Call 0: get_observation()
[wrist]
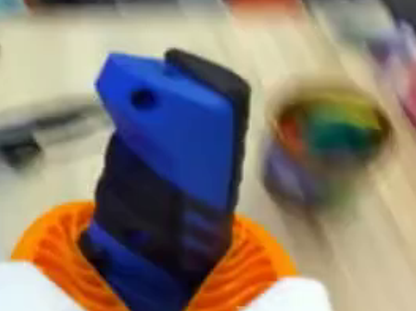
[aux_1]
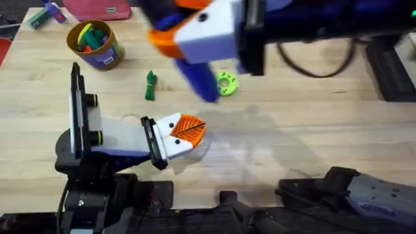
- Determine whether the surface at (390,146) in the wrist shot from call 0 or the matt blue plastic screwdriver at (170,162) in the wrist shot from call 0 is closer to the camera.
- the matt blue plastic screwdriver at (170,162) in the wrist shot from call 0
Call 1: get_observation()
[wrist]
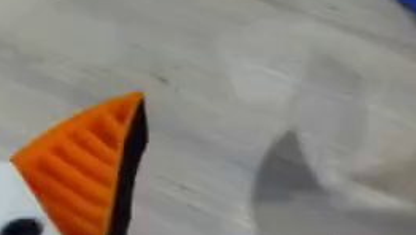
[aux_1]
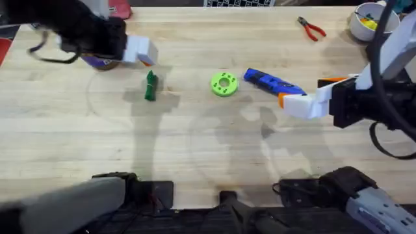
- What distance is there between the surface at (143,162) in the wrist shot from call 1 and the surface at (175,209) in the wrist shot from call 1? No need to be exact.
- 0.04m
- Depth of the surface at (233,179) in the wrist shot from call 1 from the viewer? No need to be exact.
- 0.40m
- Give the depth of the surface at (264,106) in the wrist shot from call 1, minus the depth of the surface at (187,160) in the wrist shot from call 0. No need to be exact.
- 0.23m
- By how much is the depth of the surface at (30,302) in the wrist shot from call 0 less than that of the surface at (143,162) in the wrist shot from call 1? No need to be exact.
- 0.27m
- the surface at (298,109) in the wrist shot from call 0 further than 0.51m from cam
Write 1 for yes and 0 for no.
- 1
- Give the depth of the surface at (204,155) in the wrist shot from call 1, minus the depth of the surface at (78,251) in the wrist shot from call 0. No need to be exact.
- 0.24m
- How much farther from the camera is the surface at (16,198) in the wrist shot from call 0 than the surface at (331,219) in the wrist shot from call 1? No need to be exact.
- 0.25m
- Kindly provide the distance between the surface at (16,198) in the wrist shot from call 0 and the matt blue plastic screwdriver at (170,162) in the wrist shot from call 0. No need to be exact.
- 0.51m
